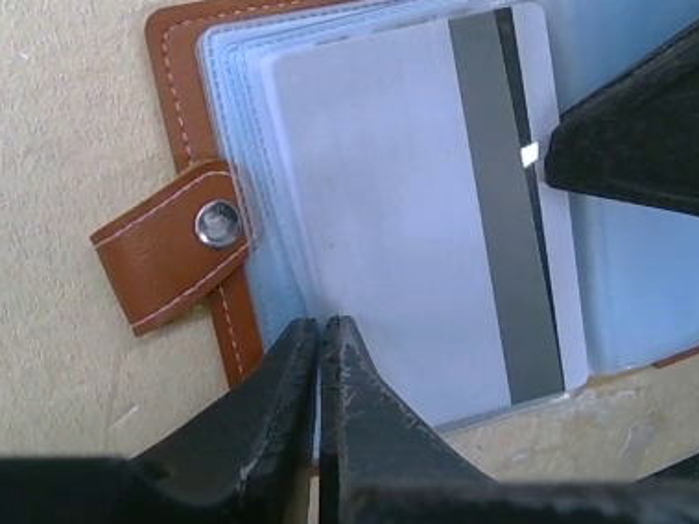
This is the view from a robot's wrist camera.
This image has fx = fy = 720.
The camera is separated from the point at (187, 436) by nine centimetres.
Of the point at (663, 347) and the point at (668, 19), nearest the camera position is the point at (668, 19).
From where the picture was taken, the point at (382, 98) is about fourteen centimetres away.
From where the picture was taken, the point at (583, 432) is about eighteen centimetres away.
From the lens, the point at (650, 189) is about thirteen centimetres away.
